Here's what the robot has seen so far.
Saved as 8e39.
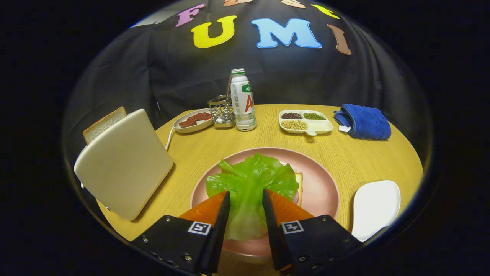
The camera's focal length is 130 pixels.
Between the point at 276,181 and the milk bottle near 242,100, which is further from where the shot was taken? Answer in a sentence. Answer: The milk bottle near 242,100 is farther.
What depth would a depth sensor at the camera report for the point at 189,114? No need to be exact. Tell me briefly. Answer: 53 centimetres, roughly.
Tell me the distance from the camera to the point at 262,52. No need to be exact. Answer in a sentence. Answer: The depth is 50 centimetres.
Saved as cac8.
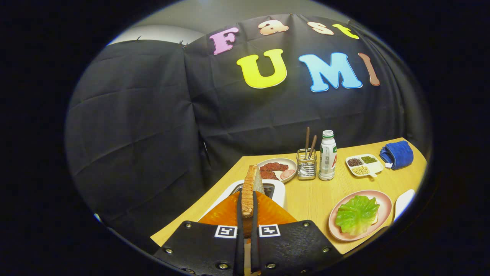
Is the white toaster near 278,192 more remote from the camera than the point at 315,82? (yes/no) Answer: No
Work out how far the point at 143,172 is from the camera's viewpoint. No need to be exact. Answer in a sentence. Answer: It's roughly 51 centimetres from the lens.
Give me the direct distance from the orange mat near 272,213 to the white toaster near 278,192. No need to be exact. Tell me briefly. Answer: Straight line: 11 centimetres.
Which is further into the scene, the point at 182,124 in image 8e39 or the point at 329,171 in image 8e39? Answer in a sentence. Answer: It's the point at 182,124 in image 8e39.
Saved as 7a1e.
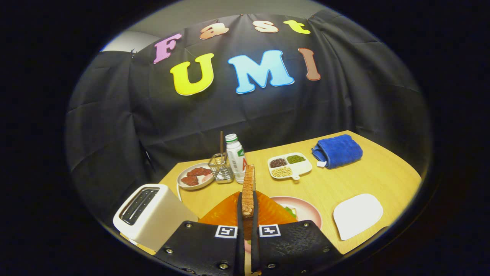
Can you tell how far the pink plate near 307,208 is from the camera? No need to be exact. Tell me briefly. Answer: Close to 25 centimetres.
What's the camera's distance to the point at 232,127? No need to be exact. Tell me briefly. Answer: About 76 centimetres from the camera.
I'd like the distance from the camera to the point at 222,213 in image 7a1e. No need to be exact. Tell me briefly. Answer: 9 centimetres.
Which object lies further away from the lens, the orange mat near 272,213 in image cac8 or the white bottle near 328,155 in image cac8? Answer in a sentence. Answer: It would be the white bottle.
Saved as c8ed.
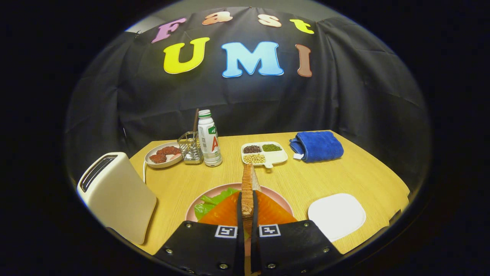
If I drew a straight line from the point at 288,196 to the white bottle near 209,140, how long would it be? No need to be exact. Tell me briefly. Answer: 29 centimetres or so.
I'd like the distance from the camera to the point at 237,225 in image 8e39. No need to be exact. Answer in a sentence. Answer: I'd estimate 11 centimetres.
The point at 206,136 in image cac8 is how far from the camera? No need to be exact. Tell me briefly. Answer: 97 centimetres from the camera.
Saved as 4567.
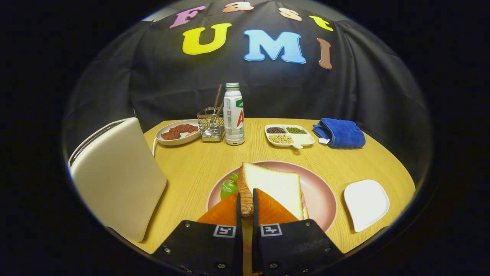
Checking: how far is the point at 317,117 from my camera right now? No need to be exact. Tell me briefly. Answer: About 74 centimetres.
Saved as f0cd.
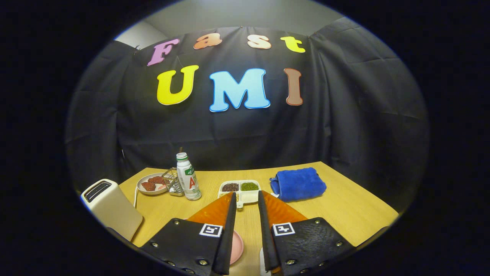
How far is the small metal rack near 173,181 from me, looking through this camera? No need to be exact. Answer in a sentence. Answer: I'd estimate 41 centimetres.
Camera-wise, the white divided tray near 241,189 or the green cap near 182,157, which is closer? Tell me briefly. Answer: The green cap.
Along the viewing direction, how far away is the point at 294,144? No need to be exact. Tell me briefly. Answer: Around 80 centimetres.
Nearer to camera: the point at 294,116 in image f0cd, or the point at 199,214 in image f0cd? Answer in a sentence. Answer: The point at 199,214 in image f0cd is nearer.
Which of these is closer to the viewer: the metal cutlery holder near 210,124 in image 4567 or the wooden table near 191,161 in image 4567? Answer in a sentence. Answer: The nearer one is the wooden table.
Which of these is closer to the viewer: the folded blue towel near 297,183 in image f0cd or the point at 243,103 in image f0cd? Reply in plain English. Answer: Should be the folded blue towel near 297,183 in image f0cd.
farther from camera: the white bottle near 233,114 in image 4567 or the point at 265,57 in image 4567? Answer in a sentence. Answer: The point at 265,57 in image 4567 sits farther back.
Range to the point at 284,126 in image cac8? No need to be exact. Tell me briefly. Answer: Around 74 centimetres.
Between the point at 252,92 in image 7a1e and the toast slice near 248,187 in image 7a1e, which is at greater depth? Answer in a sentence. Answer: It would be the point at 252,92 in image 7a1e.
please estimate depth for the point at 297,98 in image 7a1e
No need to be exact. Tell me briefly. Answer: Roughly 70 centimetres from the viewpoint.
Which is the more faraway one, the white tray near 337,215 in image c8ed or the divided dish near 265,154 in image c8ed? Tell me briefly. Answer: Probably the divided dish.
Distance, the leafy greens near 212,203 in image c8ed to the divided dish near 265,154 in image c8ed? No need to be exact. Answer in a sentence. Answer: They're about 28 centimetres apart.
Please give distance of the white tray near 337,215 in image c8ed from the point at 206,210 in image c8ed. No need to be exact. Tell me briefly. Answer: Somewhere around 28 centimetres.
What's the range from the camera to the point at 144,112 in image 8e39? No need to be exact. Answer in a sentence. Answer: The point at 144,112 in image 8e39 sits about 17 centimetres away.
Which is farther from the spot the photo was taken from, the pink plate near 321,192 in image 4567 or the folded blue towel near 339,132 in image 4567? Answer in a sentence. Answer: The more distant is the folded blue towel.
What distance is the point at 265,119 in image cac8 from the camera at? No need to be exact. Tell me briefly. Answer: Depth: 77 centimetres.
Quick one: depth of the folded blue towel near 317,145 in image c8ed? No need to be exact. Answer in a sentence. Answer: The depth is 40 centimetres.
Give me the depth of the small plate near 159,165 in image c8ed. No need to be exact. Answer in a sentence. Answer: Its depth is about 37 centimetres.
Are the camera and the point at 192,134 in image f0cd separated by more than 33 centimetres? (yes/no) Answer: Yes
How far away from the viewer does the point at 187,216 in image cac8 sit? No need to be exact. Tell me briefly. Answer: Estimated at 34 centimetres.
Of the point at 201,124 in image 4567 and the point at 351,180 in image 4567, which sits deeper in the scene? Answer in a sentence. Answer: It would be the point at 201,124 in image 4567.
